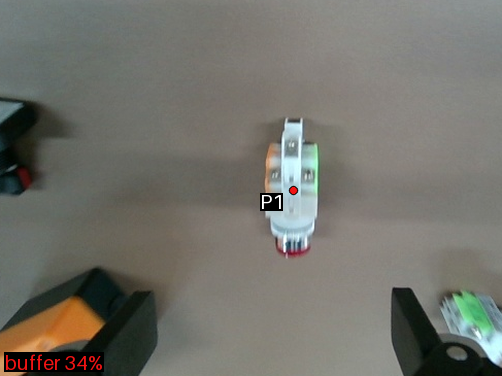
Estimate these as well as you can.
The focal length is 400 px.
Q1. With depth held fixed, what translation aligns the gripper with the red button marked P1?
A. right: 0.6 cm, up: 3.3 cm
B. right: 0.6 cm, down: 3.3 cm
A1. A. right: 0.6 cm, up: 3.3 cm

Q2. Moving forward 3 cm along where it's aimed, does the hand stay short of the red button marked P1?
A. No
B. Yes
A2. B. Yes

